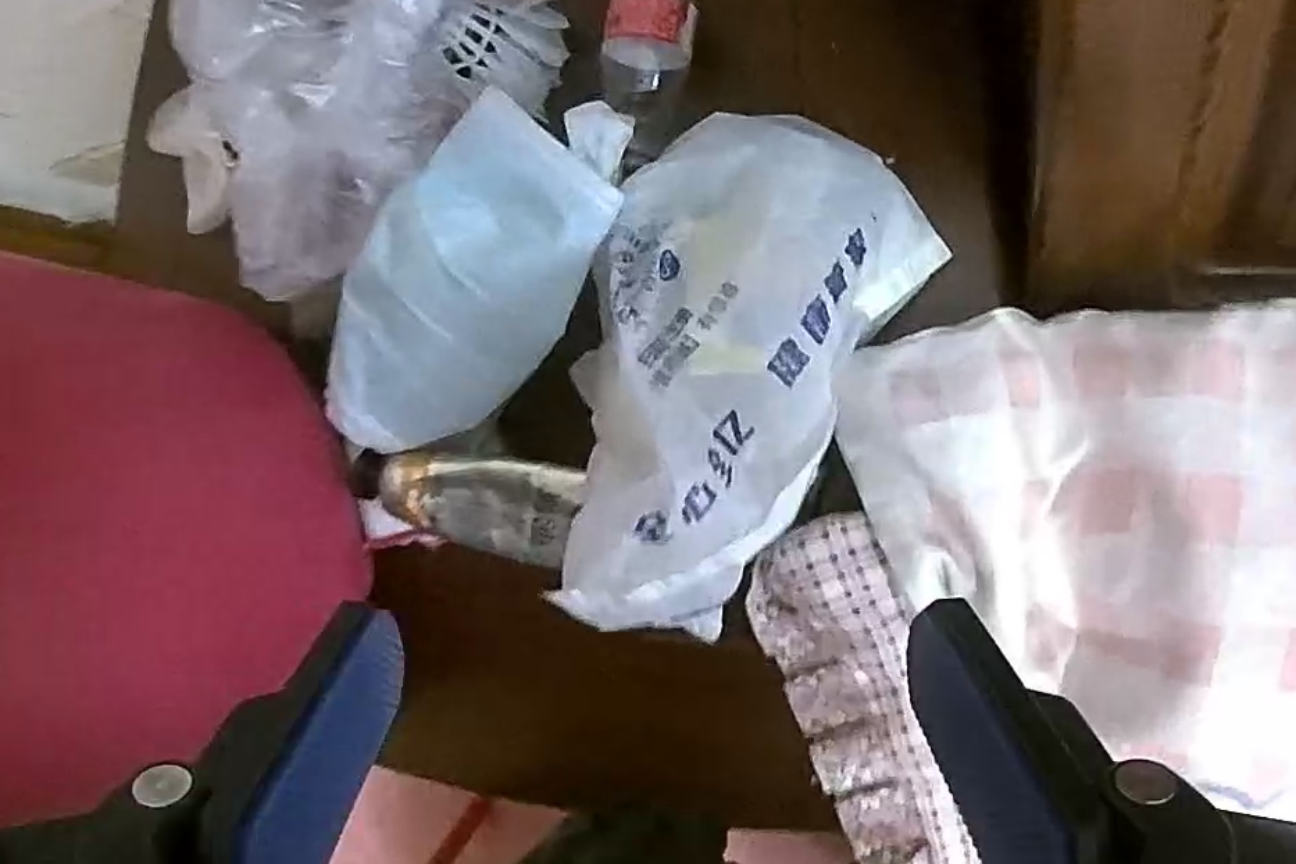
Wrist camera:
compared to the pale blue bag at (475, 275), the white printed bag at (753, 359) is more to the right in this shot.
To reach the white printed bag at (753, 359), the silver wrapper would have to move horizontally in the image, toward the right.
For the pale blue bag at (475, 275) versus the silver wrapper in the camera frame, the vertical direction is up.
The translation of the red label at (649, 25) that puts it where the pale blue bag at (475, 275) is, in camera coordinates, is 2 in to the left, 4 in down and 2 in back.
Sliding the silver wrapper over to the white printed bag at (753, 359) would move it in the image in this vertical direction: up.
